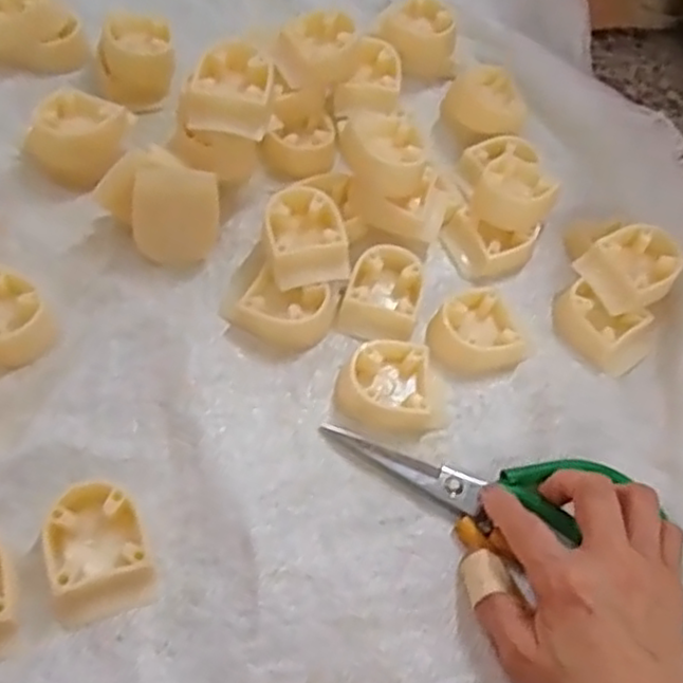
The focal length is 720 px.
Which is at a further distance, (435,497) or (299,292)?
(299,292)

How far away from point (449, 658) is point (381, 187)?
0.884ft

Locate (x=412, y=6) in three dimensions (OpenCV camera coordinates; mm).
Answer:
(56, -264, 568)

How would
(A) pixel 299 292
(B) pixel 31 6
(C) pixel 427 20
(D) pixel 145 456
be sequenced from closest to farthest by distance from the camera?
(D) pixel 145 456 → (A) pixel 299 292 → (B) pixel 31 6 → (C) pixel 427 20

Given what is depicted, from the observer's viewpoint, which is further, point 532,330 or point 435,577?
point 532,330

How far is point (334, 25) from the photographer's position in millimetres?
503

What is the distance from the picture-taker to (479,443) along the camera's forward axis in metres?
0.409

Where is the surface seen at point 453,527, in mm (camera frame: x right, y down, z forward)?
(59, 98, 380)

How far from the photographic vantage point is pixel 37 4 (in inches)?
19.49

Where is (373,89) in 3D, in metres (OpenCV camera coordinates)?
(0.023, -0.178, 0.509)

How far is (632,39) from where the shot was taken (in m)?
0.654

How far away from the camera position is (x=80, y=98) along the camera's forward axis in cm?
46.1

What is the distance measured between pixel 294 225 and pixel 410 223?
0.074 metres

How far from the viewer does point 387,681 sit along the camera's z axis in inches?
13.32

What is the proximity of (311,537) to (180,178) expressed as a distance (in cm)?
20.6

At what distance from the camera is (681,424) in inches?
16.82

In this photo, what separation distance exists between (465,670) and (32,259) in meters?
0.332

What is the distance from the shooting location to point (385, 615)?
0.351 metres

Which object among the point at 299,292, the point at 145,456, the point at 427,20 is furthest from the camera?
the point at 427,20

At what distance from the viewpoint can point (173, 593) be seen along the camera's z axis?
34.5cm

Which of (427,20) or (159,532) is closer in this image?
(159,532)

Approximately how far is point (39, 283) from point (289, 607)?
0.232 metres

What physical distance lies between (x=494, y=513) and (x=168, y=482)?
0.549 feet
